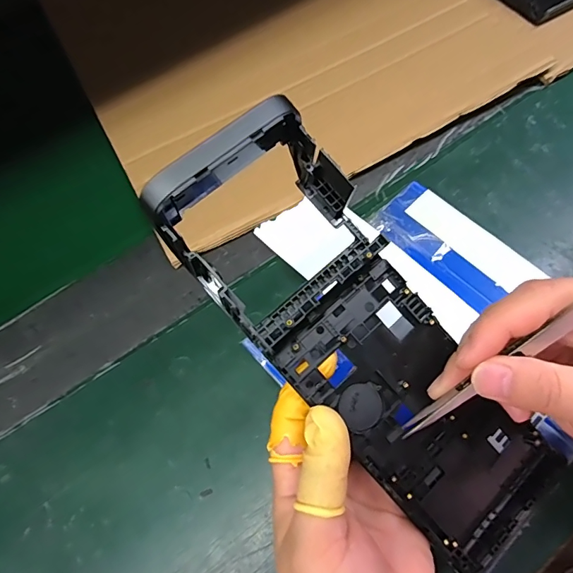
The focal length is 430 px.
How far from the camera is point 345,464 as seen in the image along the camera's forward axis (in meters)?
0.169

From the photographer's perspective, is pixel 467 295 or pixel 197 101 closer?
pixel 467 295

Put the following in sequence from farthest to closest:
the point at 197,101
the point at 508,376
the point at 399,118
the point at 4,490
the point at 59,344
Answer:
1. the point at 197,101
2. the point at 399,118
3. the point at 59,344
4. the point at 4,490
5. the point at 508,376

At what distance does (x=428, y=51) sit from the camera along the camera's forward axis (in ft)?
1.319

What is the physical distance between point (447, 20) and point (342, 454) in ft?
1.431

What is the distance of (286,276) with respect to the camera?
32.4 cm

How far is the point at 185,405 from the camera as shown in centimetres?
29.9

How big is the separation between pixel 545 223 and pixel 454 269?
0.299 feet

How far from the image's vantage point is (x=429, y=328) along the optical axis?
0.677 ft

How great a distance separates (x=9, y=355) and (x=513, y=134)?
0.433m

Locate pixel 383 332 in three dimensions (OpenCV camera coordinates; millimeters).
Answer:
(48, 22, 206)

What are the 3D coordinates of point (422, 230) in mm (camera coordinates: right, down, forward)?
(106, -43, 321)

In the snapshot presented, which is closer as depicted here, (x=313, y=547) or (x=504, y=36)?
(x=313, y=547)

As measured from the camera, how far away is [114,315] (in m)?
0.333

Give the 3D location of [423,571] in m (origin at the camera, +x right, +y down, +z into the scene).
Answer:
(0.060, 0.123, 0.180)

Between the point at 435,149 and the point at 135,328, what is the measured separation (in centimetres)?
28.2

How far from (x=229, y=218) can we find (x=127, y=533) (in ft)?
0.733

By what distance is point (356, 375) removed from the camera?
201mm

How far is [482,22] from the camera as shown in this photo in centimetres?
40.9

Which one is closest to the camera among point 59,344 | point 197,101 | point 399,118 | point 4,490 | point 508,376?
point 508,376

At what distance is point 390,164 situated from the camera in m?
0.359

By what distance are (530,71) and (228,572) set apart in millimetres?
452

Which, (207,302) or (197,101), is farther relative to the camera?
(197,101)
